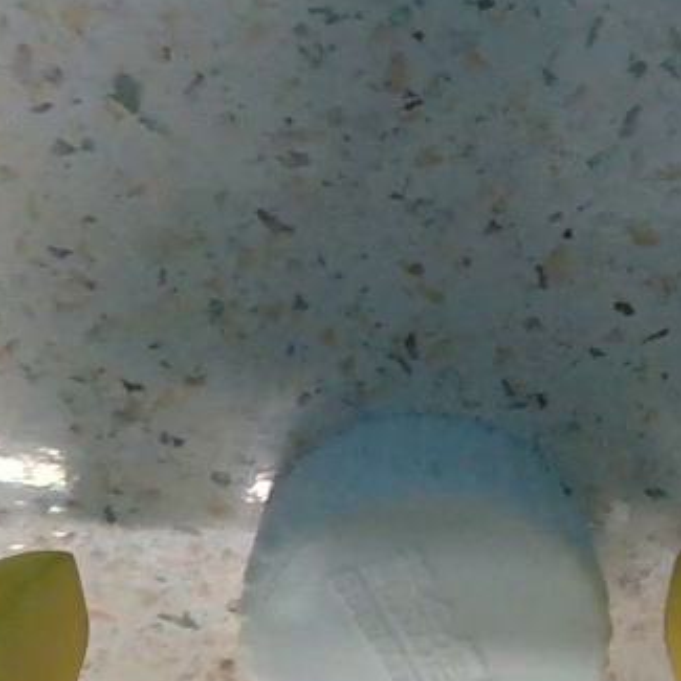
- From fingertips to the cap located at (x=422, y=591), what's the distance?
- approx 9 millimetres
